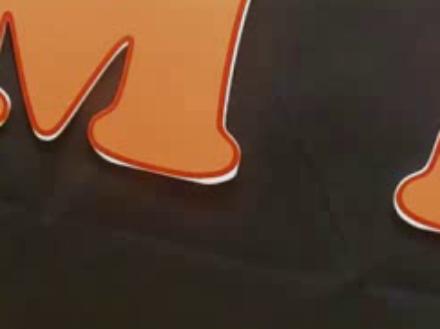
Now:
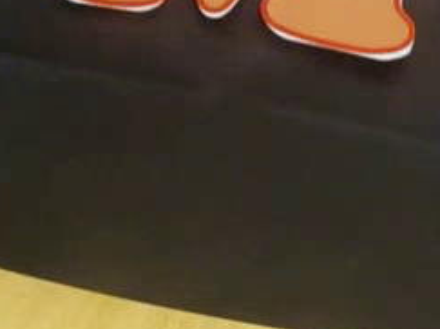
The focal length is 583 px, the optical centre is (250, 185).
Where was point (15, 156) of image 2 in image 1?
out of view
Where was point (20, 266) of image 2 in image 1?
out of view
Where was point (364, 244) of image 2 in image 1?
out of view
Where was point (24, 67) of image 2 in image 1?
out of view
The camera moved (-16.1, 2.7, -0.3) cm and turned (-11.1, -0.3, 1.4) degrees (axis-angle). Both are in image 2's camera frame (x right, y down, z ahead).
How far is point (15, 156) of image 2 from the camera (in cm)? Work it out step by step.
Same point in image 1: out of view, so can't triangulate
Depth ≈ 59.1 cm
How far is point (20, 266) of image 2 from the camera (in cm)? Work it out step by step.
Same point in image 1: out of view, so can't triangulate
Depth ≈ 65.4 cm
